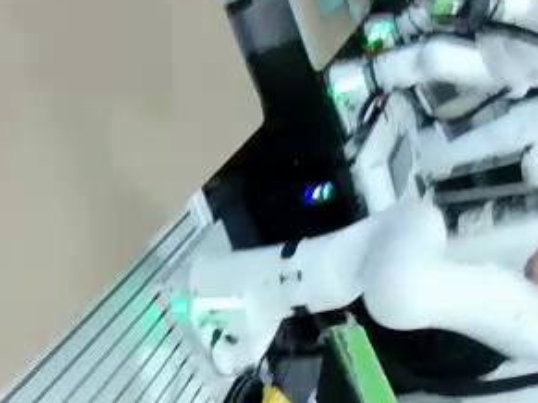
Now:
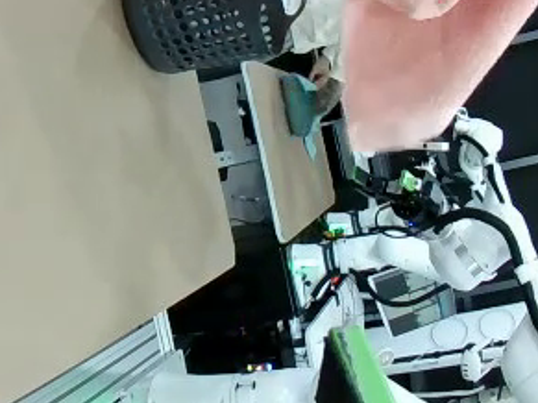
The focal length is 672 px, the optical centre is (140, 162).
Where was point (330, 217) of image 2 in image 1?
[367, 25]
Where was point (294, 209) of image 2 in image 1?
[326, 29]
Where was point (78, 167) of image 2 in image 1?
[53, 76]
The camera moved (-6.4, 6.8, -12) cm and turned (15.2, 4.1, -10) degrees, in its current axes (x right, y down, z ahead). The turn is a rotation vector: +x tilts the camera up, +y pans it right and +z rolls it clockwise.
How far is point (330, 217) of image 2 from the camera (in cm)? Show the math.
In image 1: (367, 25)
Lens distortion: too large to triangulate
Depth by eye ≈ 285.2 cm
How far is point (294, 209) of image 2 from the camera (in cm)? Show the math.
In image 1: (326, 29)
Lens distortion: too large to triangulate
Depth by eye ≈ 222.9 cm
